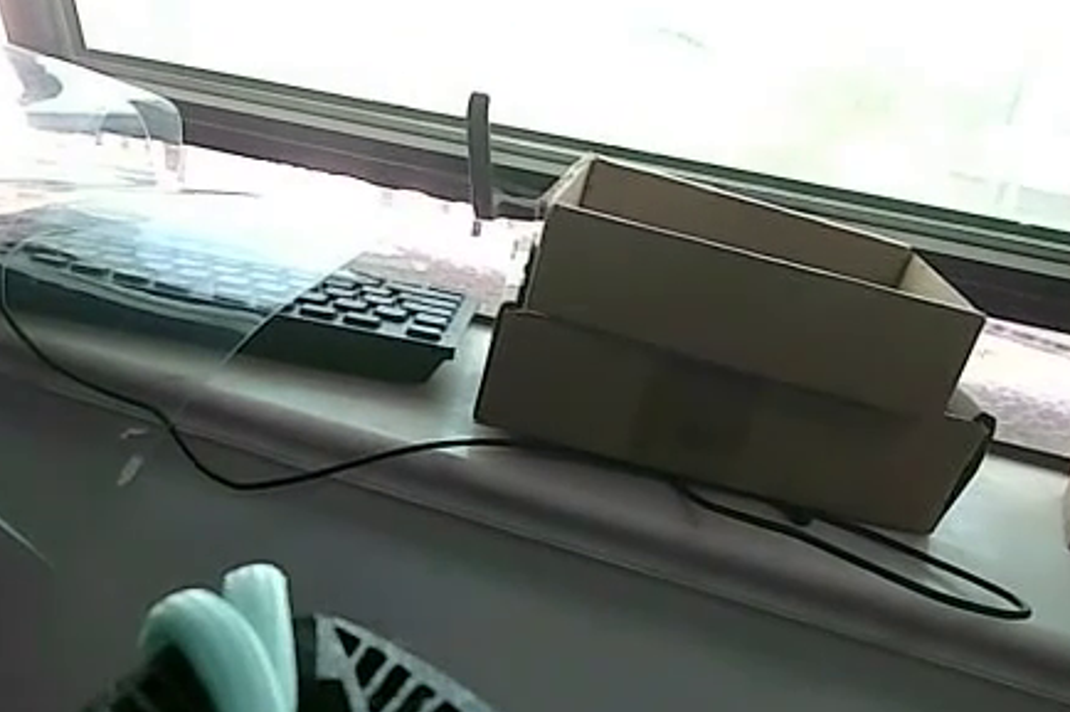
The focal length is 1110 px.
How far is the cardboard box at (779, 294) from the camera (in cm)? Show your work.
Physical size ~ 15.5 cm
Opposite edges: (546, 228), (971, 350)
Apparent size = sqrt((971 - 546)**2 + (350 - 228)**2) = 442 px
Distance from the camera = focal length * physical size / apparent size = 1110 * 15.5 / 442 = 38.9 cm
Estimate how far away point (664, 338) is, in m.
0.42
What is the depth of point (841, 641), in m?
0.42
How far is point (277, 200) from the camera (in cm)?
70.1
